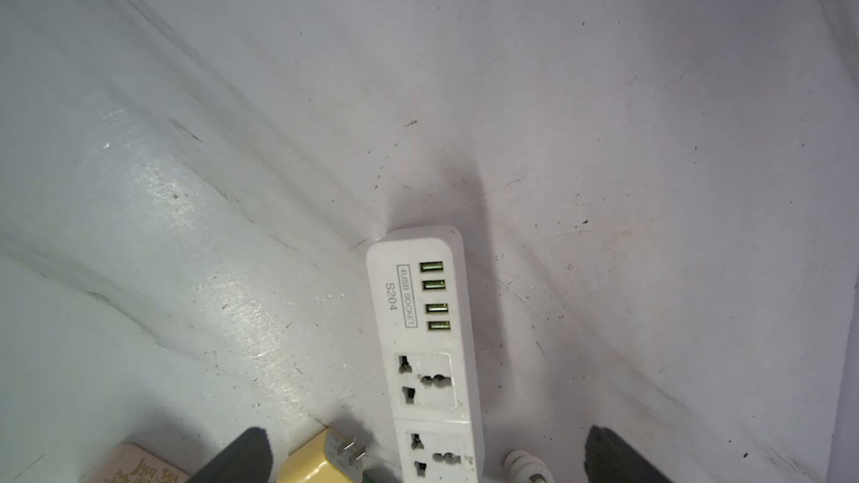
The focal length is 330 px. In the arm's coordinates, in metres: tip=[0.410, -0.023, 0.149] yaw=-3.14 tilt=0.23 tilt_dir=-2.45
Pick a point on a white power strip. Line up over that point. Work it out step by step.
White power strip: at (415, 261)
Spot straight below the gripper: (406, 307)
Error right in the image ≈ 0.005 m
Error up in the image ≈ 0.024 m
Image right, in the arm's axes = (cos(yaw), sin(yaw)) = (cos(-3.14), sin(-3.14)) = (-1.000, -0.002)
Image up, in the arm's axes = (-sin(yaw), cos(yaw)) = (0.002, -1.000)
Move = error right · image right + error up · image up = 0.005 · (-1.000, -0.002) + 0.024 · (0.002, -1.000) = (-0.005, -0.024) m
Target = tip + move = (0.410, -0.023) + (-0.005, -0.024) = (0.405, -0.047) m
Distance to move = √((-0.005)² + (-0.024)²) = 0.025 m
Already lined up (within 0.02 m)? 0.025 ≥ 0.02, so no
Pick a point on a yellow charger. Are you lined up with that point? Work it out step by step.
Yellow charger: at (319, 473)
Spot straight below the gripper: (406, 307)
Error right in the image ≈ -0.060 m
Error up in the image ≈ -0.123 m
Image right, in the arm's axes = (cos(yaw), sin(yaw)) = (cos(-3.14), sin(-3.14)) = (-1.000, -0.002)
Image up, in the arm's axes = (-sin(yaw), cos(yaw)) = (0.002, -1.000)
Move = error right · image right + error up · image up = -0.060 · (-1.000, -0.002) + (-0.123) · (0.002, -1.000) = (0.060, 0.123) m
Target = tip + move = (0.410, -0.023) + (0.060, 0.123) = (0.470, 0.100) m
Distance to move = √(0.060² + 0.123²) = 0.137 m
Lined up (within 0.02 m)? 0.137 ≥ 0.02, so no
